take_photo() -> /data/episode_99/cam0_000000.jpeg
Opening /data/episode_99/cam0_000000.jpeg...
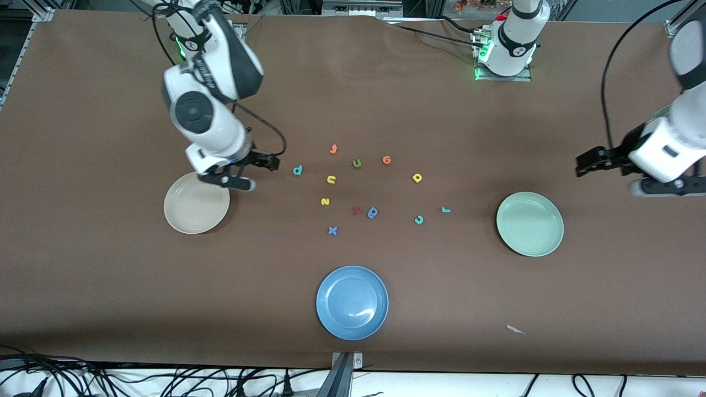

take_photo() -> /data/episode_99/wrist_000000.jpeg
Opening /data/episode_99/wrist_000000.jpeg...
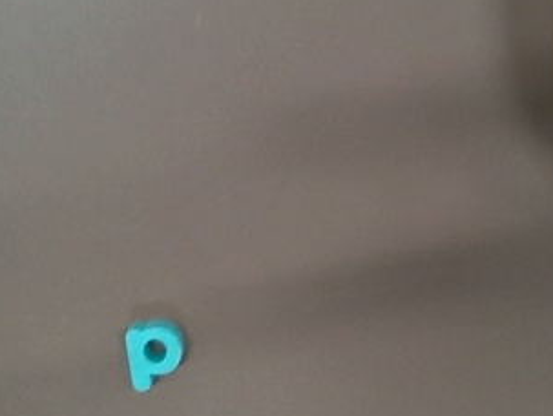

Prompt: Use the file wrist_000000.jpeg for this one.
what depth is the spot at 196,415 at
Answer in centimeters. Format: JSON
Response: {"answer_cm": 34.0}

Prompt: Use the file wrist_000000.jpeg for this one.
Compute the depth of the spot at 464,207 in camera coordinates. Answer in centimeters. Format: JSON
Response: {"answer_cm": 30.6}

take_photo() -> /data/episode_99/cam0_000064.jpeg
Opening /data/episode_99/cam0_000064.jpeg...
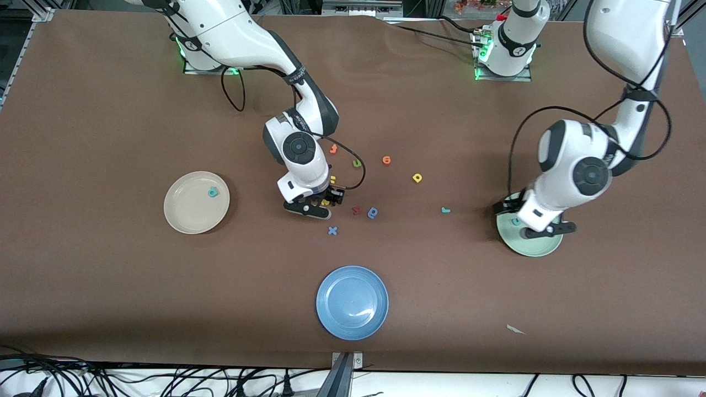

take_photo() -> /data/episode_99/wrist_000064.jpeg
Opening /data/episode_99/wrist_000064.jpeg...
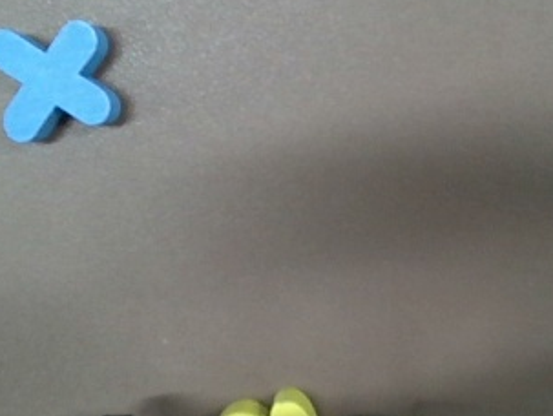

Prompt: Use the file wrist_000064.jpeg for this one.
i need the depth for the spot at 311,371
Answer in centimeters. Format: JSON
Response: {"answer_cm": 16.5}

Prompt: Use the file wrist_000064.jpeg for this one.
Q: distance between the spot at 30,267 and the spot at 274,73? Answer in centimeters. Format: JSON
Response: {"answer_cm": 7.4}

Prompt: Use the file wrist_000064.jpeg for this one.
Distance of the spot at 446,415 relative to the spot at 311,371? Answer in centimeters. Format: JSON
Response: {"answer_cm": 3.3}

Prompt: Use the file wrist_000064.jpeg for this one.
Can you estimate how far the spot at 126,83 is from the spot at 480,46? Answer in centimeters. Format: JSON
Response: {"answer_cm": 7.9}

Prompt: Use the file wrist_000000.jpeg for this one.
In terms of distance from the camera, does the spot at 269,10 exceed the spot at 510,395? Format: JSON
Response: {"answer": false}

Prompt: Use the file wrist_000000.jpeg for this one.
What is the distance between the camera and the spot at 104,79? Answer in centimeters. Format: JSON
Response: {"answer_cm": 29.6}

